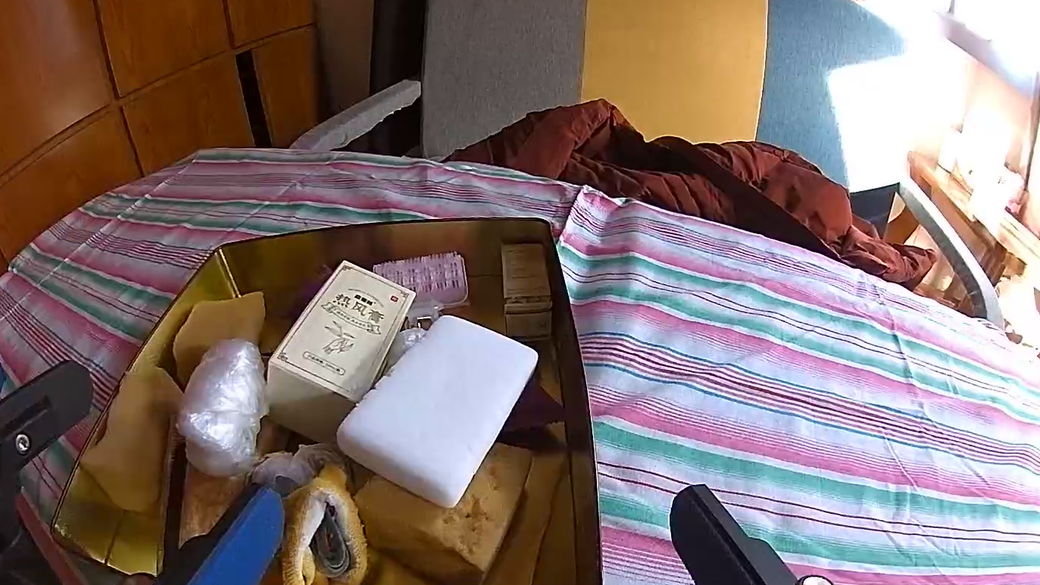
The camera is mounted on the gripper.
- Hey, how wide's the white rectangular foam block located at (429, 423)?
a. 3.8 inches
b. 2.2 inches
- b.
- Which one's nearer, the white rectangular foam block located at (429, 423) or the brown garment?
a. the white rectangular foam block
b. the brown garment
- a.
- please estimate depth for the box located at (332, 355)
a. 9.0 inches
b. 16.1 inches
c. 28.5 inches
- a.
